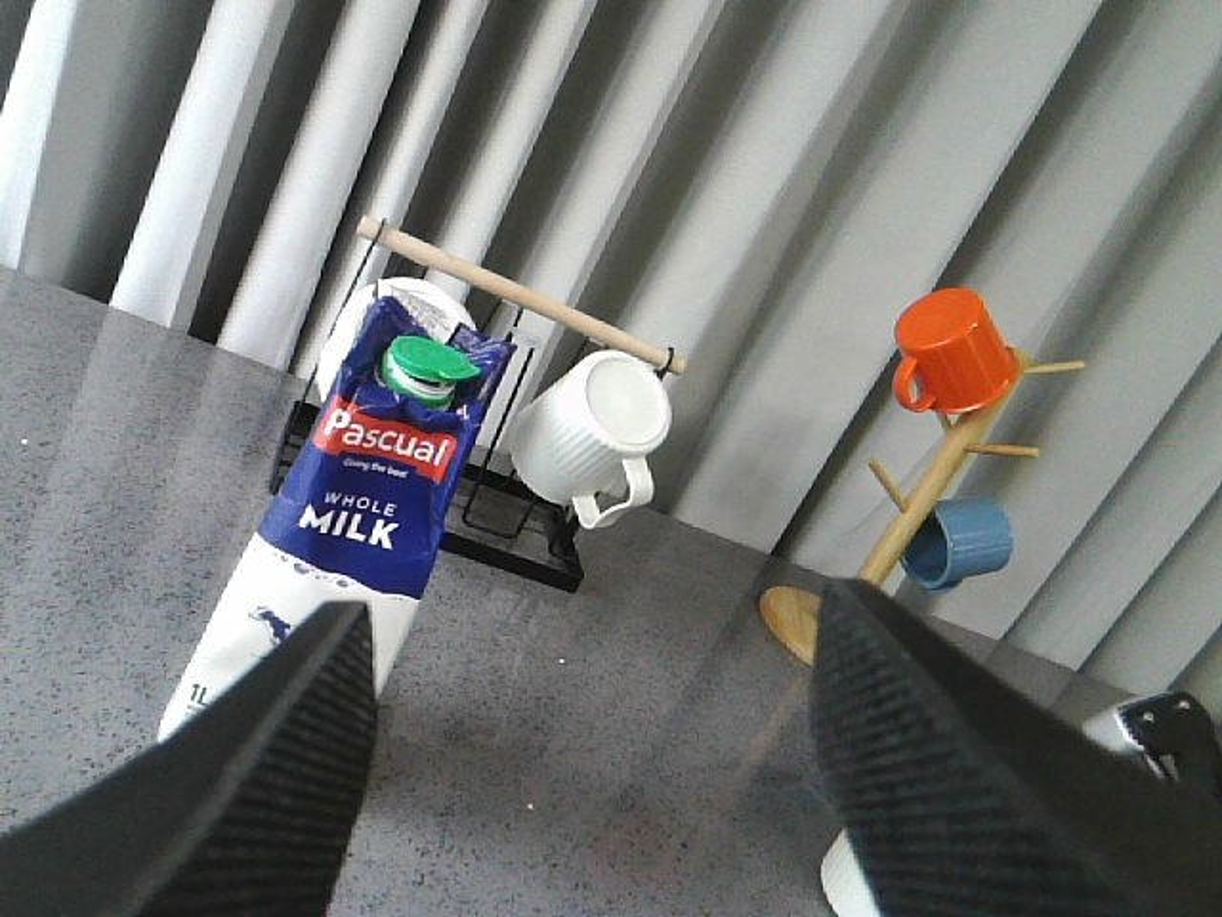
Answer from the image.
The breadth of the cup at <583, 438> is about 11.3 centimetres.
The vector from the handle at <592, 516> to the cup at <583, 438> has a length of 7.5 centimetres.
